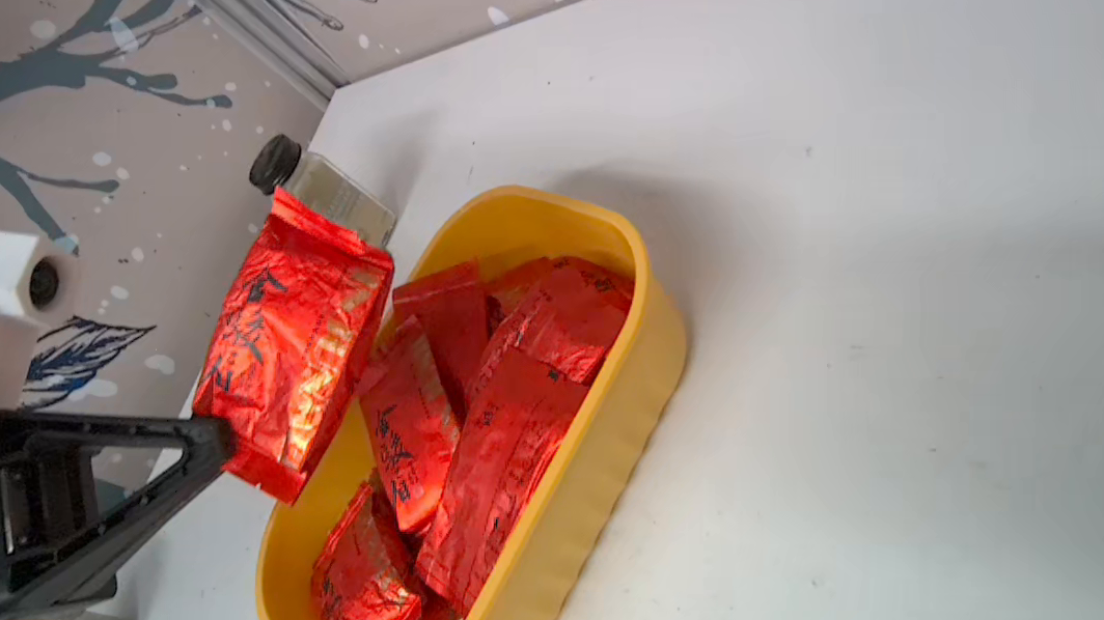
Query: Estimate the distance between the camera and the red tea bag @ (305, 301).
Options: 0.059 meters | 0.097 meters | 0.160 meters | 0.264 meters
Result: 0.264 meters
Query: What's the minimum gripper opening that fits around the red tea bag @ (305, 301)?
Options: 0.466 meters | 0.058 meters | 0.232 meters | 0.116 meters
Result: 0.058 meters
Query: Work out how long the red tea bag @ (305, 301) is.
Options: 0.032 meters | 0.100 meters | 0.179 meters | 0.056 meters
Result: 0.100 meters
